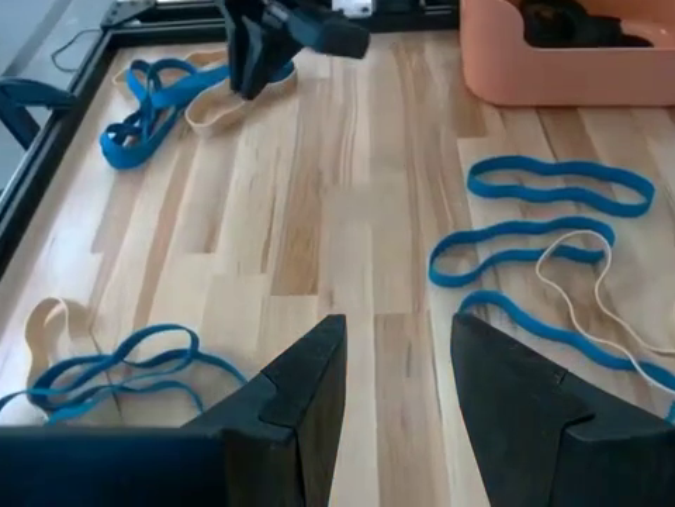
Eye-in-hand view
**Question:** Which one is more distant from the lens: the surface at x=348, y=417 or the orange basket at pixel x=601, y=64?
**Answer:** I think the orange basket at pixel x=601, y=64.

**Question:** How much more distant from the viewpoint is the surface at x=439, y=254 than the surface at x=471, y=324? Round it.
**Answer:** By about 0.28 m.

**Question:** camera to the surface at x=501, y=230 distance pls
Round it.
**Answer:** I'd estimate 0.37 m.

